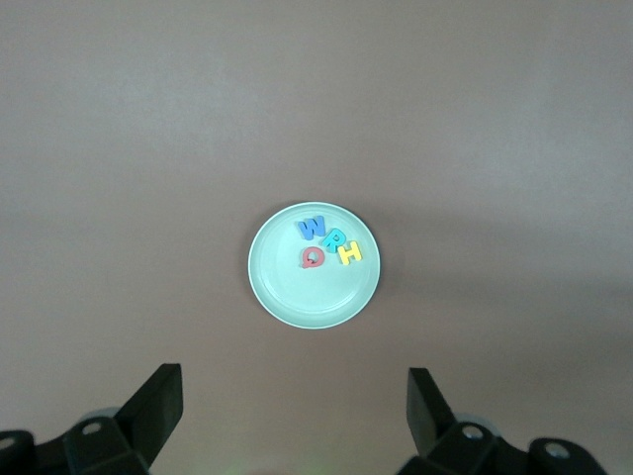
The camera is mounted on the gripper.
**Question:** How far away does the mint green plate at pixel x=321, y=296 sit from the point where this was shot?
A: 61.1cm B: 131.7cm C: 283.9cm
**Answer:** A

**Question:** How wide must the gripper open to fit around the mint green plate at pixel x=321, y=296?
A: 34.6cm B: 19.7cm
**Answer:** B

